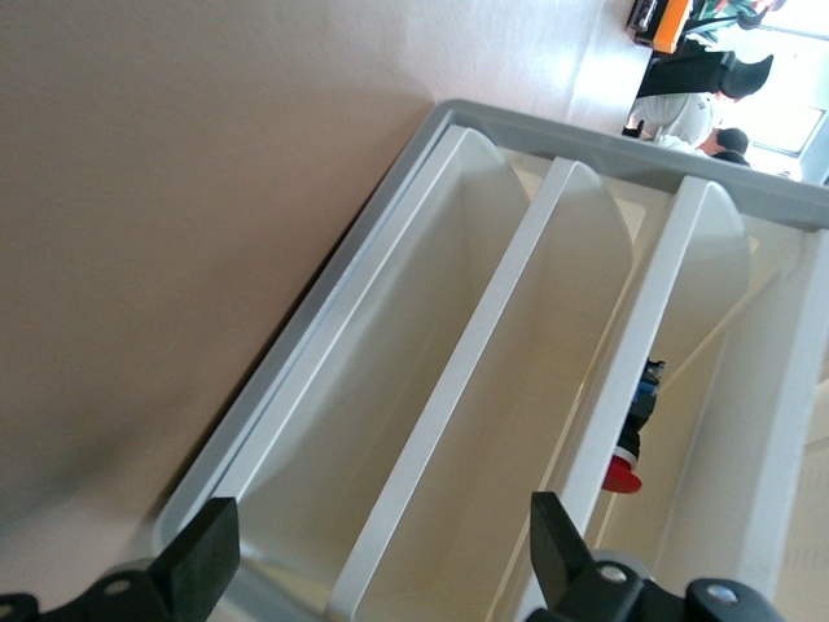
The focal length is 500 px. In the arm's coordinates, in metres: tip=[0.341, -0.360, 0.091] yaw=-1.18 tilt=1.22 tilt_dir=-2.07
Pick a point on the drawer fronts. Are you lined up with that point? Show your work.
Drawer fronts: at (382, 551)
Spot straight below the gripper: (177, 382)
Error right in the picture ≈ -0.005 m (measured in the arm's xy plane; from this camera angle, the point appears right of the landing spot)
Error up in the picture ≈ -0.042 m
Picture right, in the arm's axes = (cos(yaw), sin(yaw)) = (cos(-1.18), sin(-1.18)) = (0.381, -0.925)
Picture up, in the arm's axes = (-sin(yaw), cos(yaw)) = (0.925, 0.381)
Move = error right × picture right + error up × picture up = -0.005 × (0.381, -0.925) + (-0.042) × (0.925, 0.381) = (-0.041, -0.011) m
New position = tip + move = (0.341, -0.360) + (-0.041, -0.011) = (0.300, -0.371) m
Length of the move = √((-0.041)² + (-0.011)²) = 0.042 m
Lined up (within 0.02 m)? 0.042 ≥ 0.02, so no
